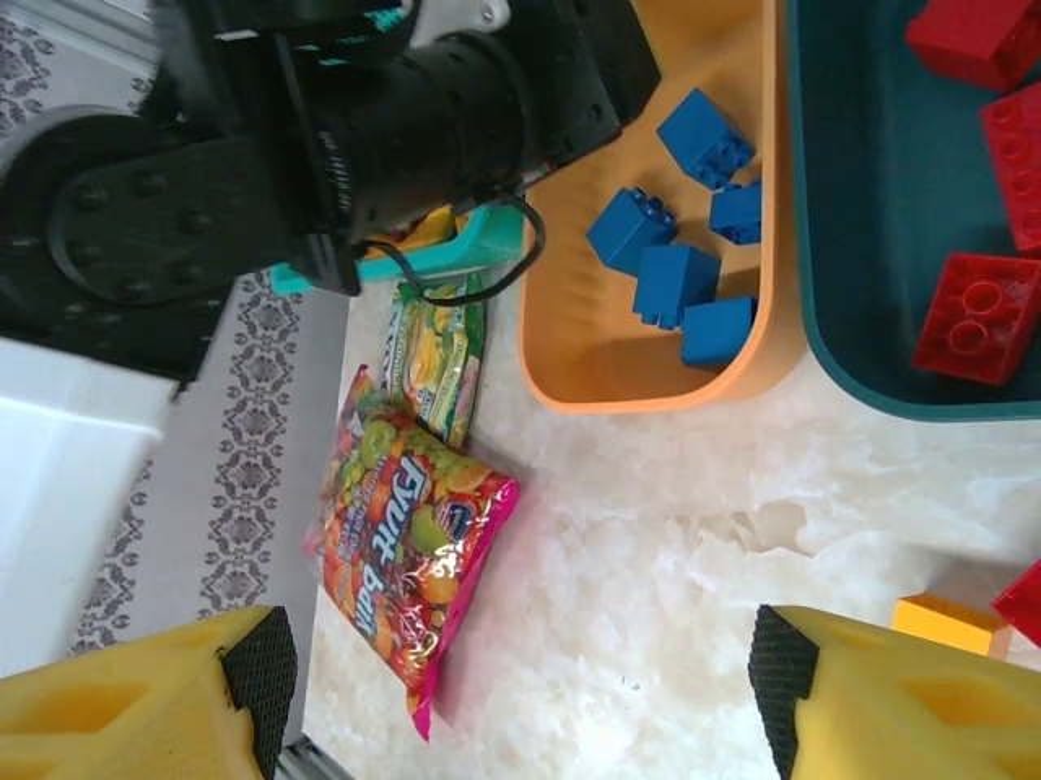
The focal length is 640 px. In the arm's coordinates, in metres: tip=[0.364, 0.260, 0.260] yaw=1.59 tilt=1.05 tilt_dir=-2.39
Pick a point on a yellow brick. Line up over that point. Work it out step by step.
Yellow brick: pixel (923, 616)
Going straight down, the gripper lands at: (1001, 585)
Error right in the image: about -0.019 m
Error up in the image: about -0.012 m
Image right, in the arm's axes = (cos(yaw), sin(yaw)) = (cos(1.59), sin(1.59)) = (-0.019, 1.000)
Image up, in the arm's axes = (-sin(yaw), cos(yaw)) = (-1.000, -0.019)
Move = error right * image right + error up * image up = -0.019 * (-0.019, 1.000) + (-0.012) * (-1.000, -0.019) = (0.012, -0.019) m
New position = tip + move = (0.364, 0.260) + (0.012, -0.019) = (0.376, 0.241) m
Distance to move = sqrt(0.012^2 + (-0.019)^2) = 0.022 m
Already lined up (within 0.02 m)? 0.022 >= 0.02, so no
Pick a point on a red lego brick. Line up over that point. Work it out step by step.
Red lego brick: pixel (981, 320)
Going straight down, the gripper lands at: (1001, 585)
Error right in the image: about 0.015 m (measured parallel to the ground, though from here the point appears left of the landing spot)
Error up in the image: about 0.100 m
Image right, in the arm's axes = (cos(yaw), sin(yaw)) = (cos(1.59), sin(1.59)) = (-0.019, 1.000)
Image up, in the arm's axes = (-sin(yaw), cos(yaw)) = (-1.000, -0.019)
Move = error right * image right + error up * image up = 0.015 * (-0.019, 1.000) + 0.100 * (-1.000, -0.019) = (-0.100, 0.013) m
New position = tip + move = (0.364, 0.260) + (-0.100, 0.013) = (0.264, 0.273) m
Distance to move = sqrt((-0.100)^2 + 0.013^2) = 0.101 m
Already lined up (within 0.02 m)? 0.101 >= 0.02, so no
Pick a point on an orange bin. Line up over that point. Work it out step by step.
Orange bin: pixel (591, 358)
Going straight down, the gripper lands at: (1001, 585)
Error right in the image: about -0.197 m
Error up in the image: about 0.138 m
Image right, in the arm's axes = (cos(yaw), sin(yaw)) = (cos(1.59), sin(1.59)) = (-0.019, 1.000)
Image up, in the arm's axes = (-sin(yaw), cos(yaw)) = (-1.000, -0.019)
Move = error right * image right + error up * image up = -0.197 * (-0.019, 1.000) + 0.138 * (-1.000, -0.019) = (-0.134, -0.200) m
New position = tip + move = (0.364, 0.260) + (-0.134, -0.200) = (0.230, 0.060) m
Distance to move = sqrt((-0.134)^2 + (-0.200)^2) = 0.241 m
Already lined up (within 0.02 m)? 0.241 >= 0.02, so no
